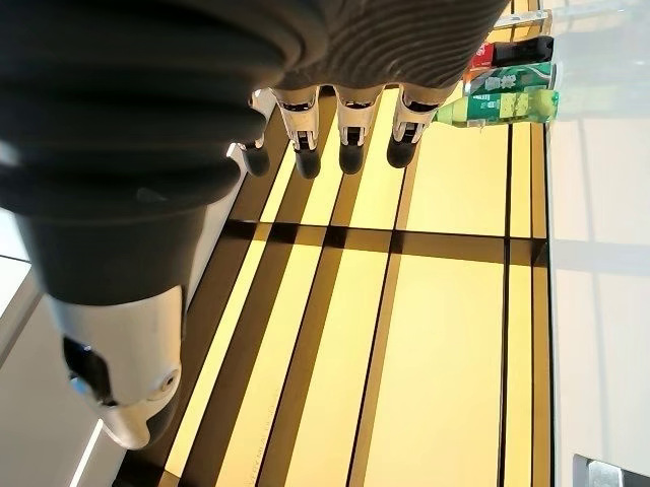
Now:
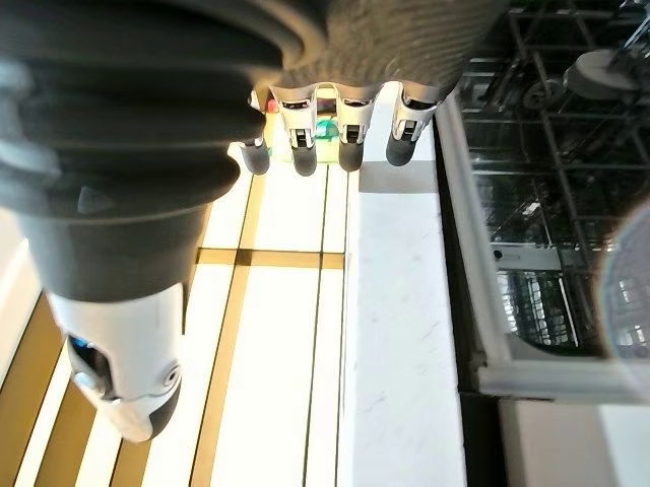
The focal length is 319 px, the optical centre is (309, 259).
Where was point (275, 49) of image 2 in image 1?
on the gripper
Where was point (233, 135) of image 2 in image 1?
on the gripper
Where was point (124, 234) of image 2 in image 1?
on the gripper
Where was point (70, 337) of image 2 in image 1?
on the gripper
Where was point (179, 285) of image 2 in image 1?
on the gripper
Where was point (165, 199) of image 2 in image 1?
on the gripper
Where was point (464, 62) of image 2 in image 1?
on the gripper
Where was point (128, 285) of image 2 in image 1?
on the gripper
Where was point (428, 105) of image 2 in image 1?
on the gripper
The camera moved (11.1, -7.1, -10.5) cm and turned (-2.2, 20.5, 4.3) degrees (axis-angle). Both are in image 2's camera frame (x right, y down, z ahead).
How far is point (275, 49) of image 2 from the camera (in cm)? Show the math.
In image 1: it moves with the camera, so can't triangulate
Depth ≈ 6.0 cm
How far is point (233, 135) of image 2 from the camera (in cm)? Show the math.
In image 1: it moves with the camera, so can't triangulate
Depth ≈ 6.3 cm
